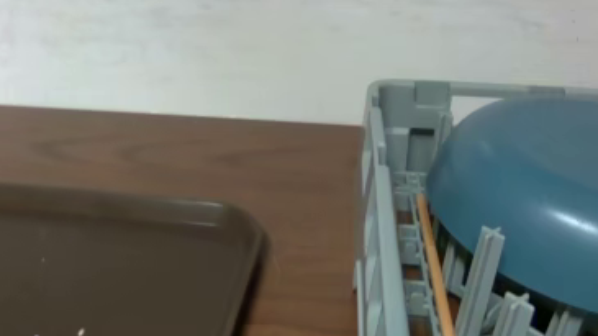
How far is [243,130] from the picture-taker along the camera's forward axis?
61.3cm

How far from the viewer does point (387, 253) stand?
9.56 inches

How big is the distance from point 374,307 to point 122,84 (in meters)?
0.50

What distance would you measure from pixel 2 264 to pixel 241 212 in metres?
0.18

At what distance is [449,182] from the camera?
33.1 cm

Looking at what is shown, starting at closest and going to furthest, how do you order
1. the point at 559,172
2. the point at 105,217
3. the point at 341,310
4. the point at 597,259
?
1. the point at 597,259
2. the point at 559,172
3. the point at 341,310
4. the point at 105,217

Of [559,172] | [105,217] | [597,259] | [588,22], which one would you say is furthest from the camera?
[588,22]

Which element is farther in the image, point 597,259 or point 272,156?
point 272,156

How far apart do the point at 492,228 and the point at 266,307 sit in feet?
0.51

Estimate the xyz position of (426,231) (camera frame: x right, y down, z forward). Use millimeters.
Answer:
(95, 48, 393)

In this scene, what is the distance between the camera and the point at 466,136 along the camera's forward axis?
1.132ft

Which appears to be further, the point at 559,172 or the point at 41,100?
the point at 41,100

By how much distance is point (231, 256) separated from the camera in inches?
15.64

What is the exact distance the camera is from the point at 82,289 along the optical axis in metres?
0.36

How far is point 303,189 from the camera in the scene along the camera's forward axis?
496 millimetres

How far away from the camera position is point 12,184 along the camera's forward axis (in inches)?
18.21

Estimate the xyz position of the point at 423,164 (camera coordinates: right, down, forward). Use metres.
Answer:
(0.115, -0.002, 0.491)

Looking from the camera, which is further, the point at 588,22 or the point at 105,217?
the point at 588,22

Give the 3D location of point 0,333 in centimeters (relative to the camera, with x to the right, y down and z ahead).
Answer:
(-18.4, 10.2, 32.1)

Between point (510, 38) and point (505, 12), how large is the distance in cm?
2.8

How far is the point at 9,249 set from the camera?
0.40 meters

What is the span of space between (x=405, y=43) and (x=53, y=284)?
416mm

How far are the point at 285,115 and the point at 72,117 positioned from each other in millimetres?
256
